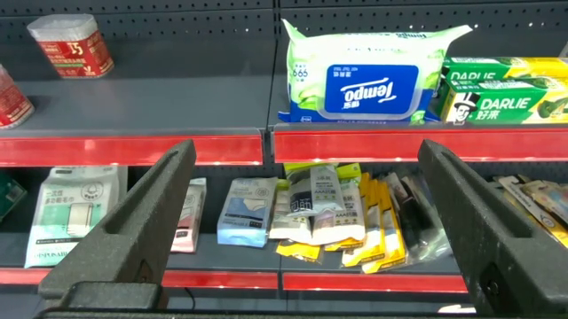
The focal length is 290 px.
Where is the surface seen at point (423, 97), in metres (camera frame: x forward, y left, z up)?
(0.313, -0.151, 0.065)

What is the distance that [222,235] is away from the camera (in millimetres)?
684

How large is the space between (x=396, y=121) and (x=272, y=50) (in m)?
0.292

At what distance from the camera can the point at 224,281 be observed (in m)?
0.672

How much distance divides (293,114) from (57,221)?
2.264 ft

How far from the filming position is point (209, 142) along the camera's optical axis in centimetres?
35.8

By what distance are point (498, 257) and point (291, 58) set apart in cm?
26.2

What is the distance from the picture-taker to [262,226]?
26.72 inches

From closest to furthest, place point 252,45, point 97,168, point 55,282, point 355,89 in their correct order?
point 55,282
point 355,89
point 252,45
point 97,168

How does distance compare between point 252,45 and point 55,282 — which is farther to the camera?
point 252,45

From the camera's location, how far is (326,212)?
2.264 ft

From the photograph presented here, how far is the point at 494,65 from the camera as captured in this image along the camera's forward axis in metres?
0.358

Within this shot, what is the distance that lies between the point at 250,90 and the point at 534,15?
52.6cm

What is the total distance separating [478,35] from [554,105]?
0.876 ft

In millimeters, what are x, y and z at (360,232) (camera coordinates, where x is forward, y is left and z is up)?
(626, -167, -160)

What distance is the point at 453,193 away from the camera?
0.104 m

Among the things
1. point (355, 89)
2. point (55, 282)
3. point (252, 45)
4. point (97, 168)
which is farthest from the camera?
point (97, 168)

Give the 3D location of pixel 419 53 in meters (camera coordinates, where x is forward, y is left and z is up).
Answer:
(0.288, -0.134, 0.102)

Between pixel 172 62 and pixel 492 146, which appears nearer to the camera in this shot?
pixel 492 146

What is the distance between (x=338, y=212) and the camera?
26.11 inches

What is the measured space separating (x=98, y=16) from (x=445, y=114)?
2.057ft

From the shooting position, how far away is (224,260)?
67.1 centimetres
